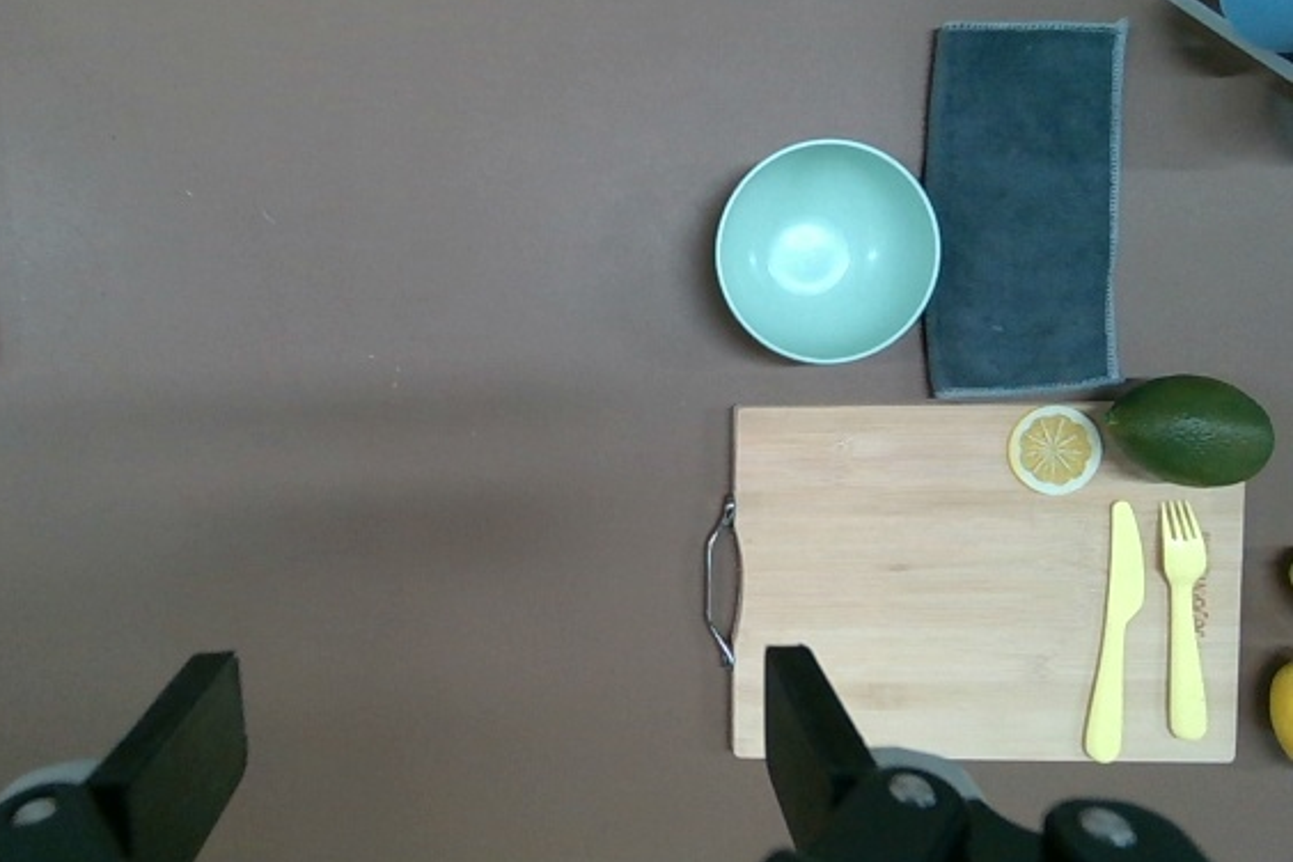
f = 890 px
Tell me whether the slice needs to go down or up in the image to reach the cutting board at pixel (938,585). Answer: Down
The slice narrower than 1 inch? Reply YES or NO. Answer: NO
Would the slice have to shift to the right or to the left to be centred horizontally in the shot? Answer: Left
